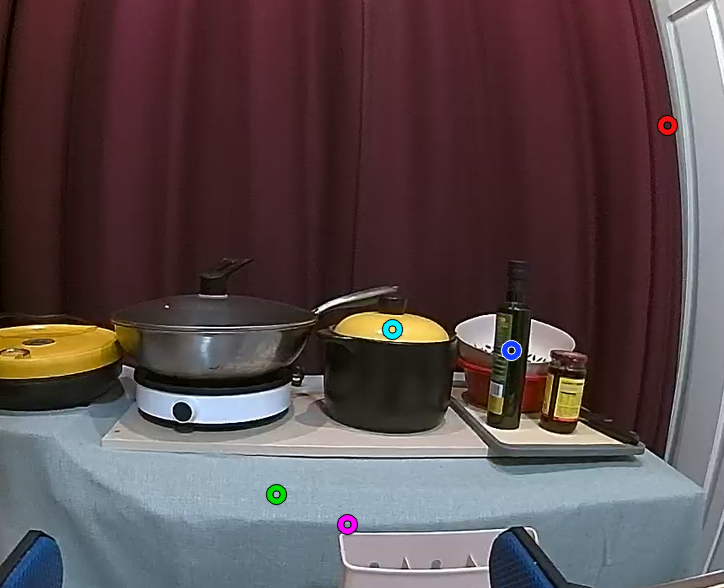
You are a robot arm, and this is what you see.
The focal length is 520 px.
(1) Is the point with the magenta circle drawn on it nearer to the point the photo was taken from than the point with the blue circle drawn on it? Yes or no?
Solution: Yes.
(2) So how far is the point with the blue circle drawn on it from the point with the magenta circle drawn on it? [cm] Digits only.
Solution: 37
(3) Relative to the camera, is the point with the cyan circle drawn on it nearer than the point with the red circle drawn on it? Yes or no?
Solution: Yes.
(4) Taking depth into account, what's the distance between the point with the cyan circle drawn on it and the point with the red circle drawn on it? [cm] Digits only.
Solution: 88
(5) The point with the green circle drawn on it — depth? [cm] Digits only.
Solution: 63
